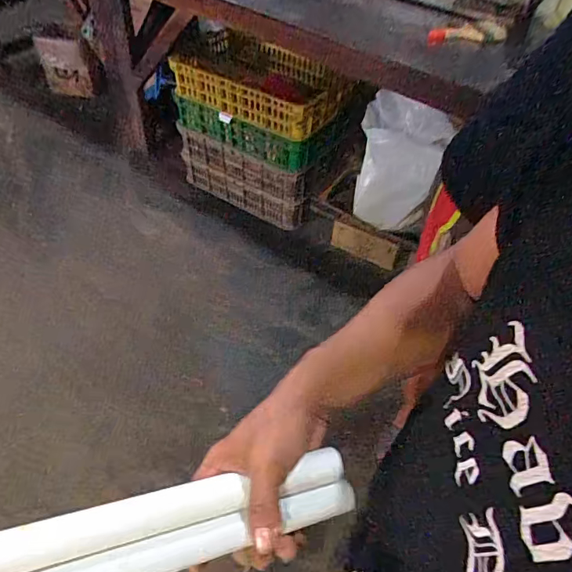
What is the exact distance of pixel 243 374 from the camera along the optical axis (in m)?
1.540

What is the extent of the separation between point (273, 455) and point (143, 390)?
1.160 meters

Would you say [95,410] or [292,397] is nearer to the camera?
[292,397]

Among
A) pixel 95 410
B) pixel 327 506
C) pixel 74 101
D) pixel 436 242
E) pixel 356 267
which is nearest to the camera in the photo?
pixel 327 506

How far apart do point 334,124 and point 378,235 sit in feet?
1.374

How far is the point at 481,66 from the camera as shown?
1.230 meters

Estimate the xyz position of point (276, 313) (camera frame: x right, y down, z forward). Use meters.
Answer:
(-0.035, 0.098, 1.636)

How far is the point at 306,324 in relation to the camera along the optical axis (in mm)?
1613

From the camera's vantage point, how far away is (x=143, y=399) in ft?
4.574

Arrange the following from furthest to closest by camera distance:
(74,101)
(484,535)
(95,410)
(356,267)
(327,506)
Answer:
(74,101)
(356,267)
(95,410)
(327,506)
(484,535)

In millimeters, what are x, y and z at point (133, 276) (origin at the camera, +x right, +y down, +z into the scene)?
(-541, -32, 1643)

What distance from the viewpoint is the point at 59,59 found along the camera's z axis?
2205 millimetres

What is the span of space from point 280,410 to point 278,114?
133.0cm

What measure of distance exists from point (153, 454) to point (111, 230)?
85.6 cm

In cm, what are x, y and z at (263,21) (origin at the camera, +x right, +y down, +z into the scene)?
(-6.7, -78.8, 138.0)

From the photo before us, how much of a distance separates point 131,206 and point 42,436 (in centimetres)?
91.4

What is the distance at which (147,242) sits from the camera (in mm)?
1805

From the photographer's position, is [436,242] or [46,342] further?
[46,342]

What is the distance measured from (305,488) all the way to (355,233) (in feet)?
4.508

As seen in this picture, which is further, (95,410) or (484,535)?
(95,410)

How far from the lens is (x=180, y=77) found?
1.665m

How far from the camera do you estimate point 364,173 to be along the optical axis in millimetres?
1405

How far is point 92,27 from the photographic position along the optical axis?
179.6cm
